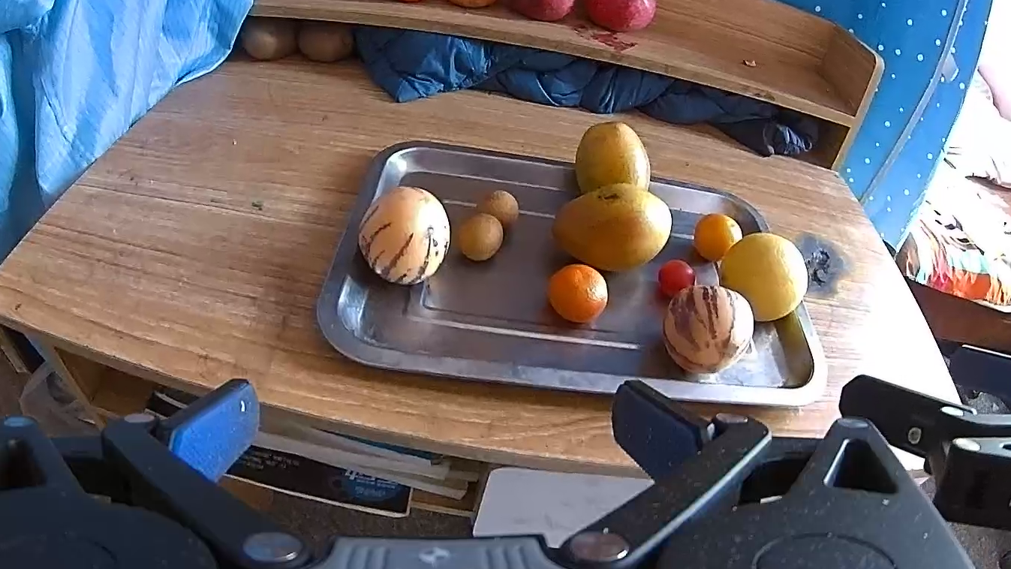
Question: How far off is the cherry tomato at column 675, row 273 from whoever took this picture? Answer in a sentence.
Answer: Its depth is about 325 mm.

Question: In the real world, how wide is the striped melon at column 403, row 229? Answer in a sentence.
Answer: That'd be about 49 mm.

